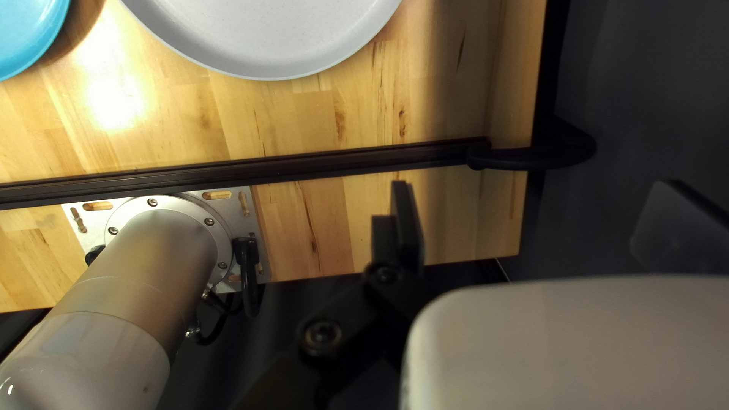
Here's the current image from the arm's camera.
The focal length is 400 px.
Prompt: Compute the norm of the vector from the point at (x=622, y=296) to the point at (x=477, y=392). Give it in centimeters. Use a full sentence.
Response: The distance of the point at (x=622, y=296) from the point at (x=477, y=392) is about 3.5 cm.

Prompt: I need to know: is the point at (x=634, y=158) nearer the camera than the point at (x=477, y=392) is?
Response: nope

Prompt: Roughly how far is the point at (x=370, y=193) from the point at (x=56, y=295) in the actual scene in centimeters? Use a full sentence.
Response: A straight line from the point at (x=370, y=193) to the point at (x=56, y=295) would be 37.4 cm long.

Prompt: Between the point at (x=622, y=296) and the point at (x=56, y=295), which is nearer the lens? Use a full sentence.
Response: In the comparison between the point at (x=56, y=295) and the point at (x=622, y=296), the closer to the camera is the point at (x=622, y=296).

Prompt: Tell me: the point at (x=92, y=272) or the point at (x=598, y=255), which is nearer the camera? Use a full sentence.
Response: Of the point at (x=92, y=272) and the point at (x=598, y=255), the camera is closer to the point at (x=92, y=272).

Prompt: Report the depth value at the point at (x=370, y=193). Give it in centimeters. Use a full sentence.
Response: The camera sees the point at (x=370, y=193) at a depth of 41.3 cm.

